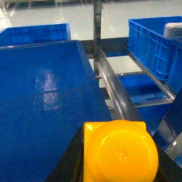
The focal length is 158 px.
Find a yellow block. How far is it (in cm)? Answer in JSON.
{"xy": [120, 156], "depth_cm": 6.2}
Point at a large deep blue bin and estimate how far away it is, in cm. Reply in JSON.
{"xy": [24, 97], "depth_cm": 52.3}
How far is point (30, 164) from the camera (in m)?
0.353
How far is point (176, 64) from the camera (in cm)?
51.8
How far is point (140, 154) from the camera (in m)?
0.063
